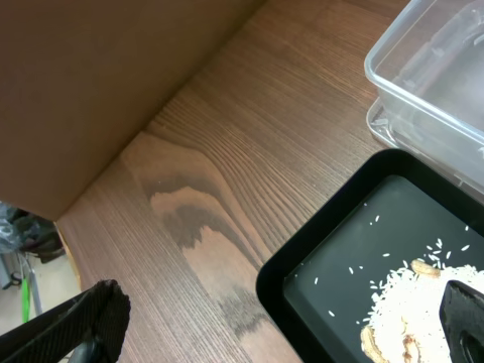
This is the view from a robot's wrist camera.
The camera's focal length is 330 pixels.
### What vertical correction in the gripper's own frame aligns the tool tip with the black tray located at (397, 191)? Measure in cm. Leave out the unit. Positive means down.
7.6

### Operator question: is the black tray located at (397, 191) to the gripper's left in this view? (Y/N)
N

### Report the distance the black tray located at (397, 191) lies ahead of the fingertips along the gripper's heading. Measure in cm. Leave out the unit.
21.2

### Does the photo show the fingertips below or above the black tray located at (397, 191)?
below

